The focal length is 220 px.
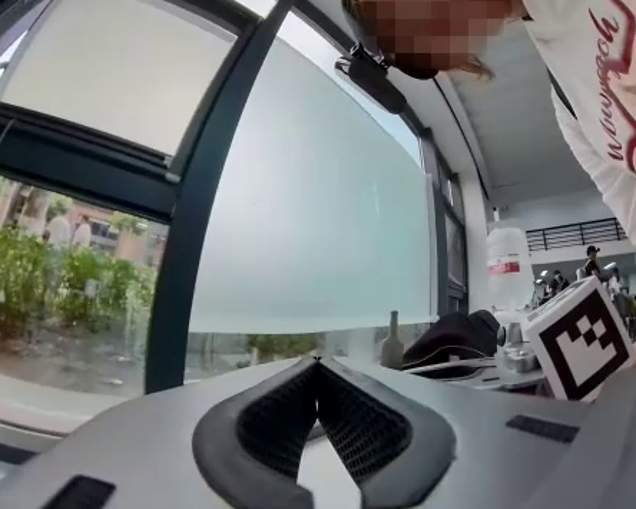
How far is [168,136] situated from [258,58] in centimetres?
43.1

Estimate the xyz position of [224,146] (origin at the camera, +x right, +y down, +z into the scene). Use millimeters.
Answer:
(-241, -276, 492)

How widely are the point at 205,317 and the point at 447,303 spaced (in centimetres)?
179.9

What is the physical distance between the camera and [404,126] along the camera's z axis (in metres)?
1.657

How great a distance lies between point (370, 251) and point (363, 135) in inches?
26.29

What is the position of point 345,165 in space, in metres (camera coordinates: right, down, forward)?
(0.135, -0.427, 0.983)

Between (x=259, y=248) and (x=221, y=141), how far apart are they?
329 millimetres

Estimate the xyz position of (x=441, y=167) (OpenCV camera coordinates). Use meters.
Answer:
(1.537, -1.075, 2.346)

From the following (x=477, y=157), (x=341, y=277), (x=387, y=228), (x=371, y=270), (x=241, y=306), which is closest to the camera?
(x=241, y=306)

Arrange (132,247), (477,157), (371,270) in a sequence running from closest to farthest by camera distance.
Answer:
1. (132,247)
2. (371,270)
3. (477,157)

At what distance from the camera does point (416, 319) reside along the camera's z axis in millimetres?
1389

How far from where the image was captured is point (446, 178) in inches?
95.90

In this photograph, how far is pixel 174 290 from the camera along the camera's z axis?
38.8 cm

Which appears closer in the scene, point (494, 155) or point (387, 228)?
point (387, 228)

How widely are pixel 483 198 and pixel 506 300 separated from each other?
2188mm

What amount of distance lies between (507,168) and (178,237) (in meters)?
4.227

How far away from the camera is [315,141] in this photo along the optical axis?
2.819 feet

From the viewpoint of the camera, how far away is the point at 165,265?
38.4cm

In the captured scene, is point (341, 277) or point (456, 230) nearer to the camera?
point (341, 277)

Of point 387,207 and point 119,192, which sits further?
point 387,207

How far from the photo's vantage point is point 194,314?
51.0cm

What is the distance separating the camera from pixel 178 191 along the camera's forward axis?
0.422 metres

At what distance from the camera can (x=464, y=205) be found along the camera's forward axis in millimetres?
2452
